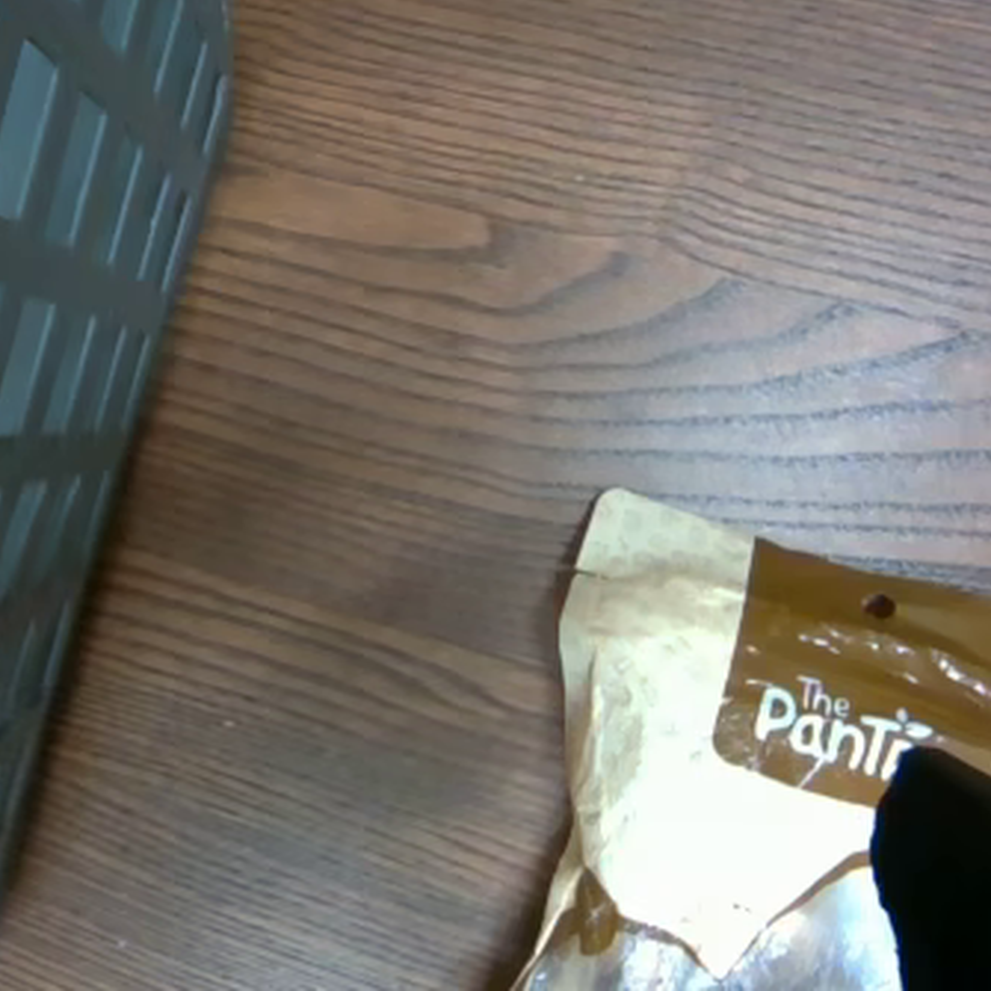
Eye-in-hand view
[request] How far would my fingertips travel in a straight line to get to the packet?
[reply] My estimate: 17.8 cm.
